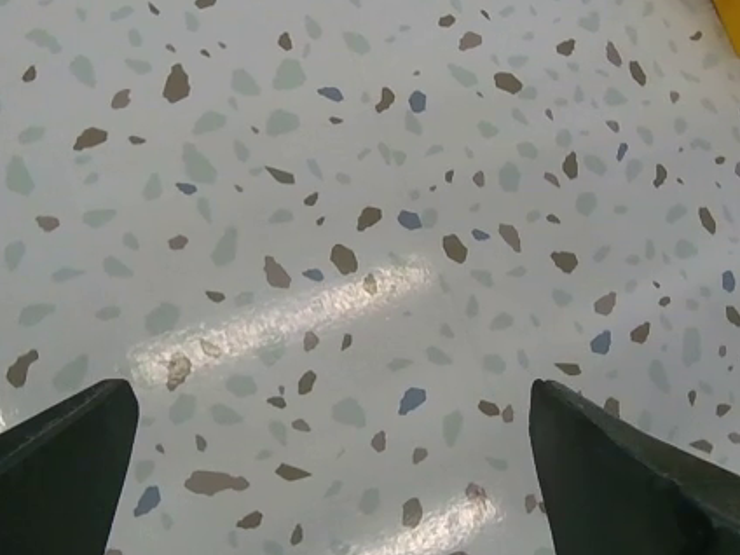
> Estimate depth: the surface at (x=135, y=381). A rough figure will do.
34 cm
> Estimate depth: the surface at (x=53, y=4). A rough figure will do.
38 cm
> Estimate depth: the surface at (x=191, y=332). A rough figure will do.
35 cm
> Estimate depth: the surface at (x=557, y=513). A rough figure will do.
13 cm
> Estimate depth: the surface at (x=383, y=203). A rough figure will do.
41 cm
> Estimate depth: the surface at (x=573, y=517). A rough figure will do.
12 cm
